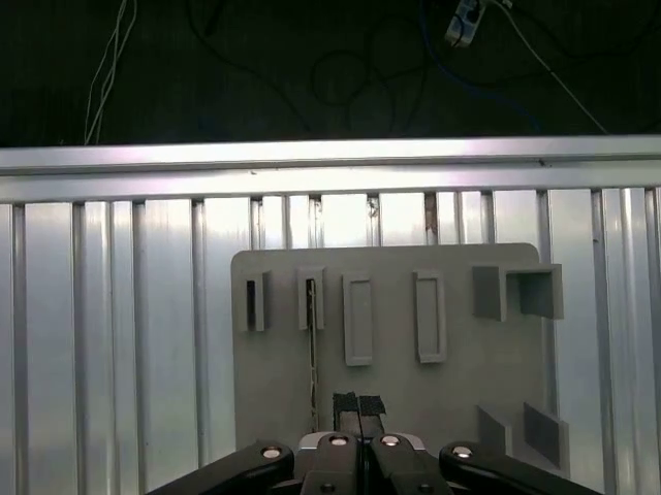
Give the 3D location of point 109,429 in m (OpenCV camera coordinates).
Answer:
(-0.146, 0.118, 0.270)

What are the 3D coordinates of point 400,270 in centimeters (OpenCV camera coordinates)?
(4.7, 1.1, 27.2)

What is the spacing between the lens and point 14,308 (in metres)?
0.271

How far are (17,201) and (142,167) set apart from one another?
0.284ft

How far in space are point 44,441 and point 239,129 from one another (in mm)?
955

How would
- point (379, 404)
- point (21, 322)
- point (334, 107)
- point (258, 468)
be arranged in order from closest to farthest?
point (258, 468)
point (379, 404)
point (21, 322)
point (334, 107)

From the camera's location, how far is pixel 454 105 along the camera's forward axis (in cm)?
112.6

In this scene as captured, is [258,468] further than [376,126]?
No

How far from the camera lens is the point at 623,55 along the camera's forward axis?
1151 millimetres

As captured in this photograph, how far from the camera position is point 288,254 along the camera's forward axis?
0.889 ft

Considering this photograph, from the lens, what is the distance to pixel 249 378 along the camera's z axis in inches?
10.55

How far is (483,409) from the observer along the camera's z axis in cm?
26.4

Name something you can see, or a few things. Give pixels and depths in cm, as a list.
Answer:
- ram (310, 350): 26.7 cm

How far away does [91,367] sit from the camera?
10.70 inches

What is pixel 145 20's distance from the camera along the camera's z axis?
3.648 feet

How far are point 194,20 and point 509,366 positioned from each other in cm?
120.9

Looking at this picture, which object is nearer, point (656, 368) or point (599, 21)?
point (656, 368)

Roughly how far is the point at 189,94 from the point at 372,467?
3.852ft
